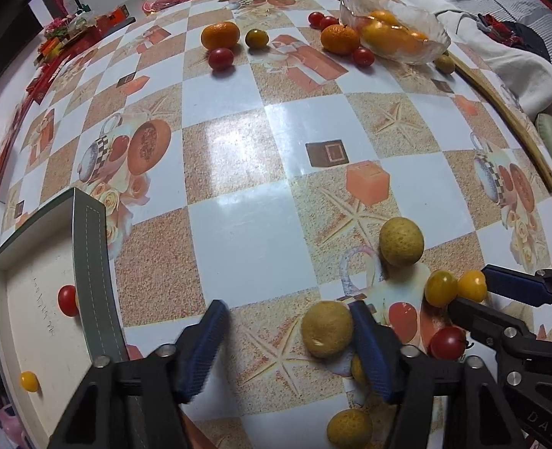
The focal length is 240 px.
1. the depth at the spot at pixel column 100, row 139?
1) 4.1 inches
2) 6.6 inches
2
2. What distance separates the spot at pixel column 114, row 79 from the camera?
1) 2.1 inches
2) 14.9 inches
3) 4.1 inches
4) 7.8 inches
4
3. How much farther off is the spot at pixel column 345, row 57 than the spot at pixel column 306, row 210?
1) 3.6 inches
2) 1.7 inches
2
4. Camera-to-spot at pixel column 165, row 241 range?
1) 11.1 inches
2) 5.3 inches
2
